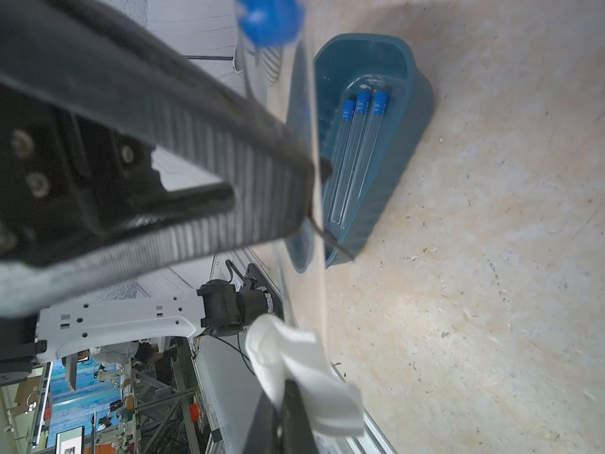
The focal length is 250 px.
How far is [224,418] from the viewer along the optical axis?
63.2 centimetres

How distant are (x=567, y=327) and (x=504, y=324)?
0.036 metres

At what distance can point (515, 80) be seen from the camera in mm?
231

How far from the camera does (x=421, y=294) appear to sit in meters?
0.279

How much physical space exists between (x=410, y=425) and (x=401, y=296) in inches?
5.12

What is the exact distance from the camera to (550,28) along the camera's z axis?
0.218 metres

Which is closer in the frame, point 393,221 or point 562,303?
point 562,303

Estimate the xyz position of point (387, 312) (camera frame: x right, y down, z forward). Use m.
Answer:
(0.099, 0.095, 0.307)

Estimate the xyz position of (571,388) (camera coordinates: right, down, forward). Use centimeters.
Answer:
(19.3, 10.9, 19.5)

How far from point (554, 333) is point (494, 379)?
5.9 centimetres

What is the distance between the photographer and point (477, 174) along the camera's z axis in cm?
24.7

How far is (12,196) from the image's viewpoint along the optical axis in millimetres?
44

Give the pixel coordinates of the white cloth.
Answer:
(300,373)

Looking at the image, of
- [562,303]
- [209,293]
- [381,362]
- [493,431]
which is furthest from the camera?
[209,293]

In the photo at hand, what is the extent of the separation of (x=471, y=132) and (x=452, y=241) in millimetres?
94

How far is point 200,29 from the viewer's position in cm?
48.3

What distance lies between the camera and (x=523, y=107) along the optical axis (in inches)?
8.90

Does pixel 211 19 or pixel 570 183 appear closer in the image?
pixel 570 183
